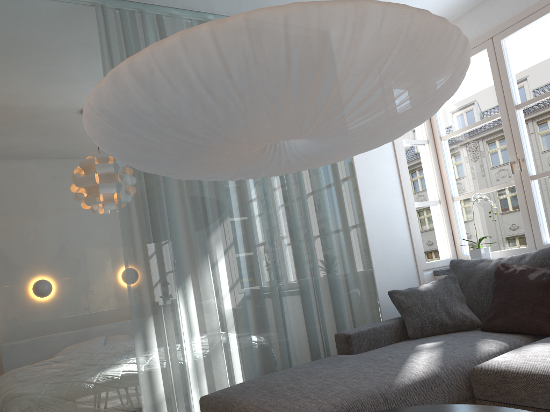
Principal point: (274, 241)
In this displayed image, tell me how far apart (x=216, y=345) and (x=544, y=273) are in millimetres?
1923

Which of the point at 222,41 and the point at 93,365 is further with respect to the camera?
the point at 93,365

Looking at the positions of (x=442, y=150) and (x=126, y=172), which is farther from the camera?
(x=442, y=150)

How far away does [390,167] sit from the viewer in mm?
3813

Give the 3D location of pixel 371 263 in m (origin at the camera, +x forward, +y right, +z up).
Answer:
(3.57, 0.72, -0.16)

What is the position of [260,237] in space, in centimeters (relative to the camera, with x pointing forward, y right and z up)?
(312, -10, 3)

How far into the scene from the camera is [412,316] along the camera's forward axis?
3047mm

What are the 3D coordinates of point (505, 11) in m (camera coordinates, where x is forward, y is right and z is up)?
(3.46, 1.68, 1.68)

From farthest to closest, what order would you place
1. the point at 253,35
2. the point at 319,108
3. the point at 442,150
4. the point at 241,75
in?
the point at 442,150, the point at 319,108, the point at 241,75, the point at 253,35

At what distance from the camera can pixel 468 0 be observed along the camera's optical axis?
3.59 m

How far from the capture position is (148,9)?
2.97 m

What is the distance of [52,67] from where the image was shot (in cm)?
263

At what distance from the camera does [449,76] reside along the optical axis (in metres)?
1.60

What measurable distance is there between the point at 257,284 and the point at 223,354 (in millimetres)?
490

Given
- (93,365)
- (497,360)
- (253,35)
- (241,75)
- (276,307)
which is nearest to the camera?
(253,35)

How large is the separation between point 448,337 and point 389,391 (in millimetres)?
996

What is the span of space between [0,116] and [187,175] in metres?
1.20

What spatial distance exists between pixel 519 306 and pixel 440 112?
130 ft

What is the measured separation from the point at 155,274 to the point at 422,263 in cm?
216

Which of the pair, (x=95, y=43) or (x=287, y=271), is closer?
(x=95, y=43)

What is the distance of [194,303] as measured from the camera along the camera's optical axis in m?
2.83

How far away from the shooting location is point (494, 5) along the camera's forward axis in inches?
139

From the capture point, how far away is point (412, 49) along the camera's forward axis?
1357 millimetres
